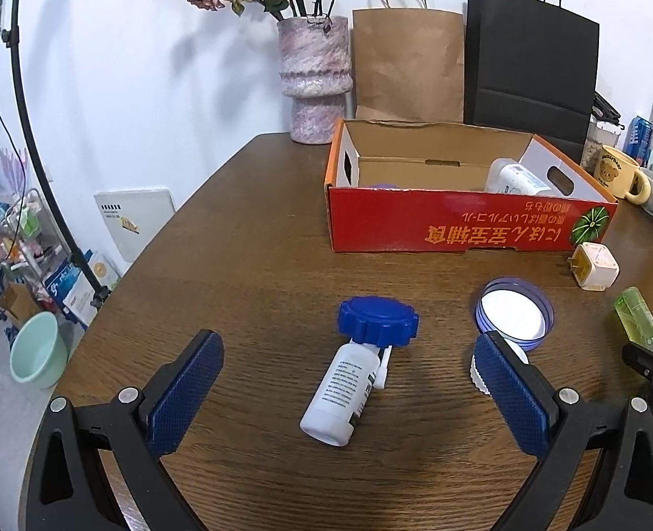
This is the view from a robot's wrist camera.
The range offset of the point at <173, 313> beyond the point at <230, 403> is 6.0 centimetres.
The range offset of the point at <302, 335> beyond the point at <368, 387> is 5.7 centimetres.
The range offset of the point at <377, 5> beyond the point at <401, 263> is 12.9 centimetres.
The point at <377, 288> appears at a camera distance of 24.5 centimetres.
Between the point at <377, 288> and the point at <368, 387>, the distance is 10.1 centimetres.
